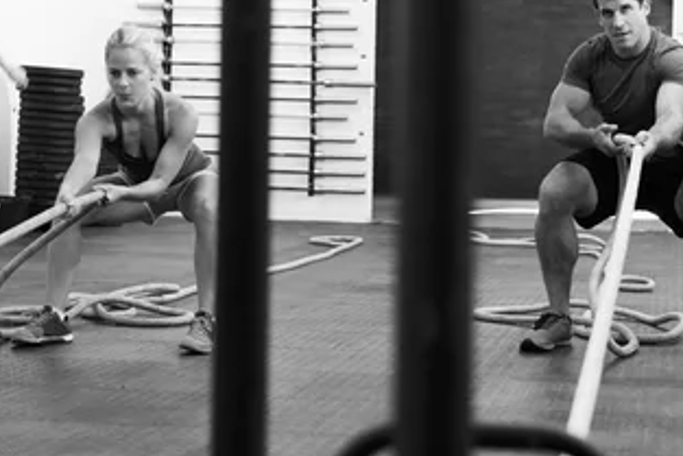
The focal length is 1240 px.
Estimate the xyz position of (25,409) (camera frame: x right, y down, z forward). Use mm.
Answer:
(-801, 457, 3238)

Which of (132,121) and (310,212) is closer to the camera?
(132,121)

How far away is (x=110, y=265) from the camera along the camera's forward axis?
6634mm

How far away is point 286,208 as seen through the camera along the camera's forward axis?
1018 centimetres

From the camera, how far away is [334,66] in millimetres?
9844

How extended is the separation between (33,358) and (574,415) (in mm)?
2388

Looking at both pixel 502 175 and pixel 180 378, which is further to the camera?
pixel 502 175

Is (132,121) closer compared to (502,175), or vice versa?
(132,121)

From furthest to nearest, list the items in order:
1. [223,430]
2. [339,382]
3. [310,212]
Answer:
[310,212]
[339,382]
[223,430]

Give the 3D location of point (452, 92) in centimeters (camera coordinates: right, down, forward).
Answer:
(4, -5, 49)

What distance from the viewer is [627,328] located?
165 inches

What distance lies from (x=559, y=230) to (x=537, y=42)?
274 inches

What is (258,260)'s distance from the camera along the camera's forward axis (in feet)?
1.99

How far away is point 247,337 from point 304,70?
31.0 feet

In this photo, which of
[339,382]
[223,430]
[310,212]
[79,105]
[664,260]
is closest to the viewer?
[223,430]

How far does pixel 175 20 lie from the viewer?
10141 millimetres

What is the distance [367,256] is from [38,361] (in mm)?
3668

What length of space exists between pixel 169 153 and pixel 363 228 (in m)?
5.74

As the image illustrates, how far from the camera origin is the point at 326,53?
9942 mm

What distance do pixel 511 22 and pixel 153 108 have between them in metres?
7.09

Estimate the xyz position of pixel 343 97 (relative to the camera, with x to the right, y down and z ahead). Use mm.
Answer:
(18, -1049, 9934)

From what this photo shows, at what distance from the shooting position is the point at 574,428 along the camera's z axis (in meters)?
1.89

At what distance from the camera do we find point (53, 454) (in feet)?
9.14
